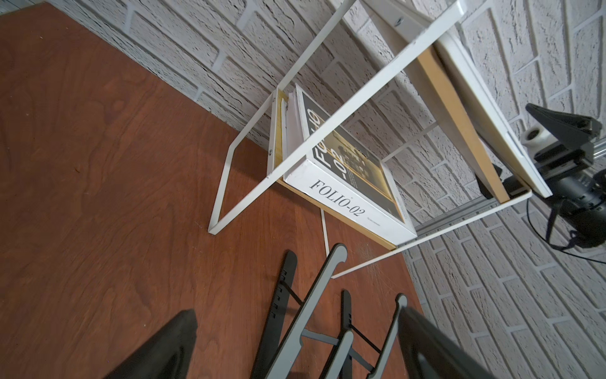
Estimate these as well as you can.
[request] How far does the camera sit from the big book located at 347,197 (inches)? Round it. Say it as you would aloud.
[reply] eleven inches
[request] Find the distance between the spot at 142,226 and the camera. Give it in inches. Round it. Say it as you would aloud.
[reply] eleven inches
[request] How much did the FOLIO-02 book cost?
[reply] Can't tell from the photo
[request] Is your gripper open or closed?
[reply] My gripper is open, with its two fingers apart.
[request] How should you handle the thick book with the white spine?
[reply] Grip it firmly and keep it level
